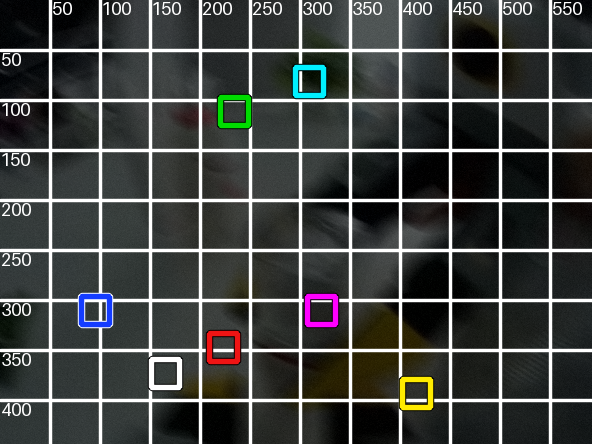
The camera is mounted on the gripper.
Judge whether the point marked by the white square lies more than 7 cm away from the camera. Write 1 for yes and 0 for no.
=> 1
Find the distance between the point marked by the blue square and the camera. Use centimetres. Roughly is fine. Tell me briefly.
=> 16 cm, roughly.
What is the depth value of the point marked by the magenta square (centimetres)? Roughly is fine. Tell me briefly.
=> 7 cm or so.
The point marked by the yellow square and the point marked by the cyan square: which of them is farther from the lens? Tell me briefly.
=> I think the point marked by the cyan square.
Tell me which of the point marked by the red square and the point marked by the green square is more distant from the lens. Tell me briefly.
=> The point marked by the green square, it's more distant.
